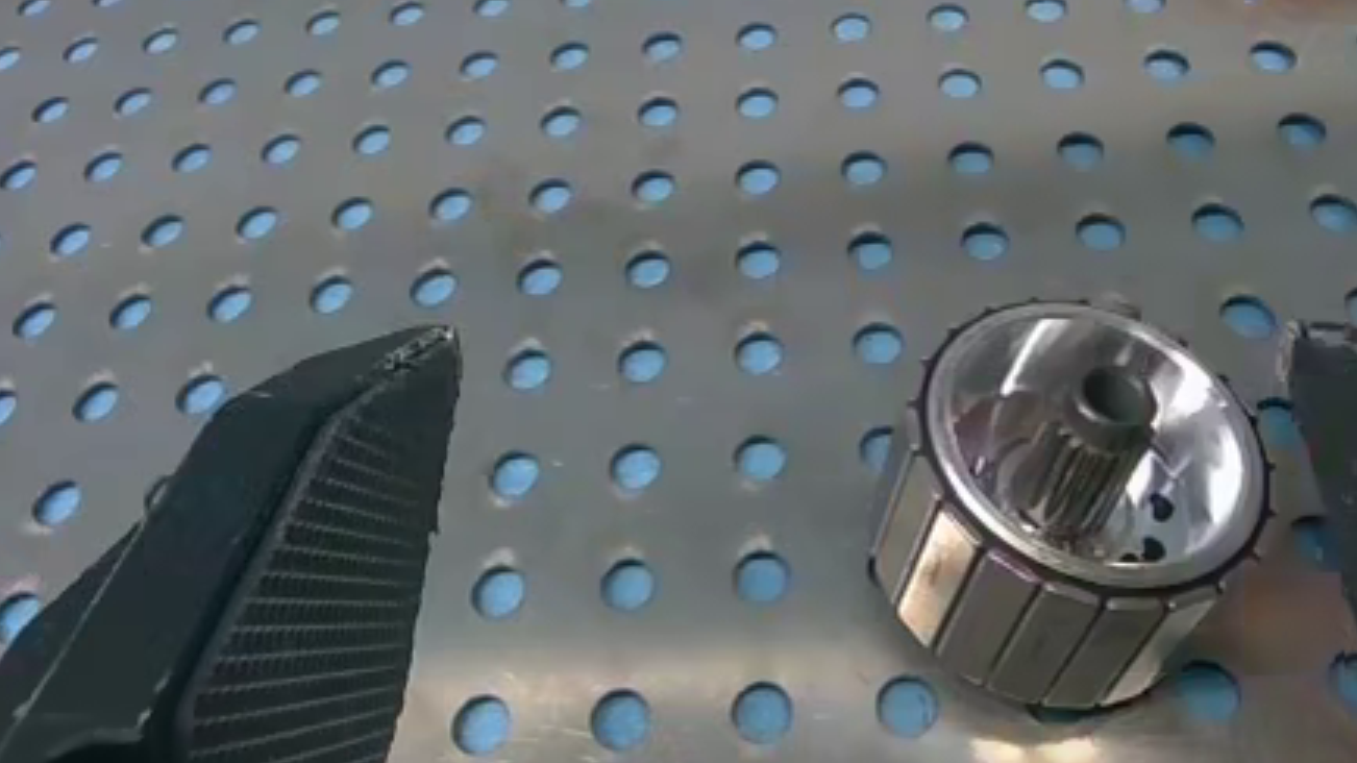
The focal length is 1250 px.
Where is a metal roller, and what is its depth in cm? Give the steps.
Pixel: (1074, 508)
Endpoints: (977, 683), (1153, 330)
Span in the image = √((1153 − 977)² + (683 − 330)²) = 394 px
Real span ≈ 4.2 cm
Distance = focal length × real span / span in the image = 1250 × 4.2 / 394 = 13.3 cm
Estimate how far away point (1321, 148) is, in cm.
17.9
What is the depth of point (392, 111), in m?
0.209
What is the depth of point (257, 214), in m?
0.199
